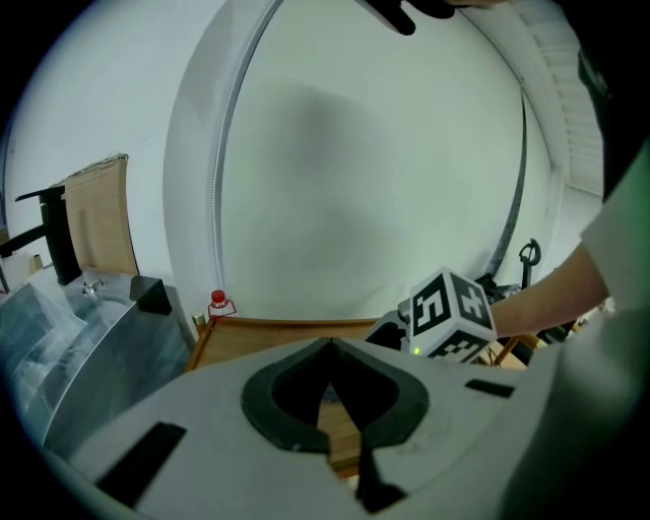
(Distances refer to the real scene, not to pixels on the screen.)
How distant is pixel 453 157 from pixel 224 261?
2.936ft

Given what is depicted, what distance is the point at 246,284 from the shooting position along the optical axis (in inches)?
16.44

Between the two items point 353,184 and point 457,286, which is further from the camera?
point 353,184

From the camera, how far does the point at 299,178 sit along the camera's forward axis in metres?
0.356

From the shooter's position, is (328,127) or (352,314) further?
(352,314)

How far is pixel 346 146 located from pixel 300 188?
0.172 metres

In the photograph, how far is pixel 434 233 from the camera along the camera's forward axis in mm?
550

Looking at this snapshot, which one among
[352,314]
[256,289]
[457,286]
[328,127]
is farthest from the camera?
[352,314]

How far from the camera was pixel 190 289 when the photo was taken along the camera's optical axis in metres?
0.328

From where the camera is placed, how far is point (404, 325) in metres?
0.194

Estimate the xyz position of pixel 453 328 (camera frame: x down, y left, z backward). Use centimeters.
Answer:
(5.4, -10.0, -9.2)

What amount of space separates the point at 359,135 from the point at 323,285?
46.3cm

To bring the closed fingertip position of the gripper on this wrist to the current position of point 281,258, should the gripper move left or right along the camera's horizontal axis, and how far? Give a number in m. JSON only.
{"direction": "left", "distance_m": 0.129}

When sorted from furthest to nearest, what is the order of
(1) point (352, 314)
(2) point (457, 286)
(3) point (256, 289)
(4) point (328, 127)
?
(1) point (352, 314)
(3) point (256, 289)
(4) point (328, 127)
(2) point (457, 286)

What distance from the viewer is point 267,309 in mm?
466

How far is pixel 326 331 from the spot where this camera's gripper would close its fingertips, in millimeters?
254

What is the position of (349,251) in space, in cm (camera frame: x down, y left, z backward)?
(-2.5, -7.9, -47.4)

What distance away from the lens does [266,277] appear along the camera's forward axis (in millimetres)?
428

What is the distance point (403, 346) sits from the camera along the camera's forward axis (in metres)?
0.170

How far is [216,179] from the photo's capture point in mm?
294

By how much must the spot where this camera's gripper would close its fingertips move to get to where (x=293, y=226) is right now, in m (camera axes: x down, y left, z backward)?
(-0.140, 0.093, -0.287)

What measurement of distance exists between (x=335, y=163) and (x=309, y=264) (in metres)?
0.294

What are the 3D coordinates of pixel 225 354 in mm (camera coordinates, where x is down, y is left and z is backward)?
(176, 181, -224)

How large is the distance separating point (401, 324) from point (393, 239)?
37.0cm

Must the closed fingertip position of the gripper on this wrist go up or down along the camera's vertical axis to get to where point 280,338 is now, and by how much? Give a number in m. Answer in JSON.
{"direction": "down", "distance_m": 0.114}

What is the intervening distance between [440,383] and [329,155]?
1.469ft
